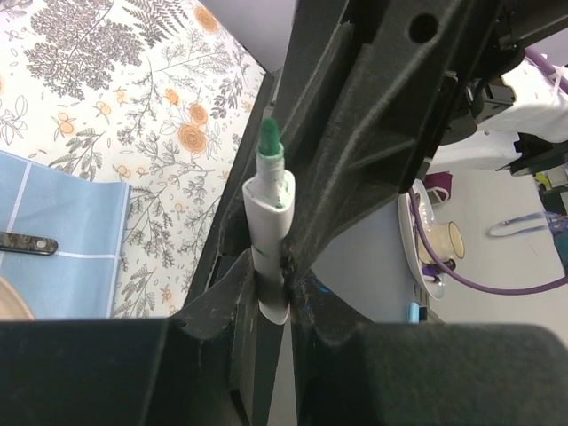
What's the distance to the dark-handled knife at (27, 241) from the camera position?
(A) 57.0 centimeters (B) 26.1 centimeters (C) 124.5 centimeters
(B)

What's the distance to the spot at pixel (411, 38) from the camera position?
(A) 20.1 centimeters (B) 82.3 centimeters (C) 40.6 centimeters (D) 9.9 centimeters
(D)

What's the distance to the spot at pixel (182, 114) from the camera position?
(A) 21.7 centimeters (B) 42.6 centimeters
(B)

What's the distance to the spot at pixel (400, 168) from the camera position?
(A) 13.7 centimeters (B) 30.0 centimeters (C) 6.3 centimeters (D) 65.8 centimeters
(A)

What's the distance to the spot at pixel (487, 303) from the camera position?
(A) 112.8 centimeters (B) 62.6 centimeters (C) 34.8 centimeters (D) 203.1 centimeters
(D)

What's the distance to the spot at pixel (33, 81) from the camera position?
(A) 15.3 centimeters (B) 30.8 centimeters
(B)

